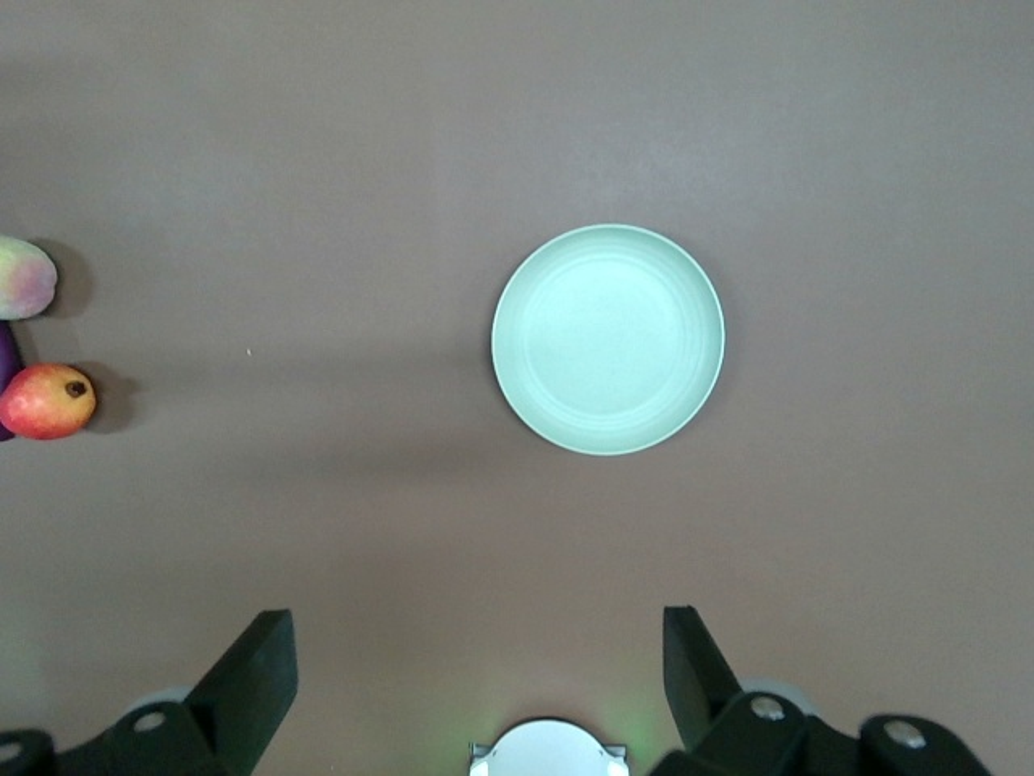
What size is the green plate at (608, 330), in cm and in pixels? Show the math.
Real size ≈ 22.7 cm
Edge pixels: (525, 422), (691, 256)
Size in pixels = √((691 - 525)² + (422 - 256)²) = 235 px
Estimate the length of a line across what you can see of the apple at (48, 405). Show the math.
Real size ≈ 7.4 cm
Edge pixels: (48, 364), (48, 438)
Size in pixels = 438 - 364 = 74 px
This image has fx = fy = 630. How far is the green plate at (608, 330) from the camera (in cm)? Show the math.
Distance = focal length × real size / size in pixels = 630 × 22.7 / 235 = 60.9 cm
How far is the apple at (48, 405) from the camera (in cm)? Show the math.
Distance = focal length × real size / size in pixels = 630 × 7.4 / 74 = 63.0 cm
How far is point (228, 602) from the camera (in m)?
0.71
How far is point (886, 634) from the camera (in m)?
0.69
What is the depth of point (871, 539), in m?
0.66
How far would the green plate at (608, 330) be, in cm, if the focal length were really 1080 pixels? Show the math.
Distance = focal length × real size / size in pixels = 1080 × 22.7 / 235 = 104.3 cm
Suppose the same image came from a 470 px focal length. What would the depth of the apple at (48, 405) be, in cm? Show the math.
Distance = focal length × real size / size in pixels = 470 × 7.4 / 74 = 47.0 cm
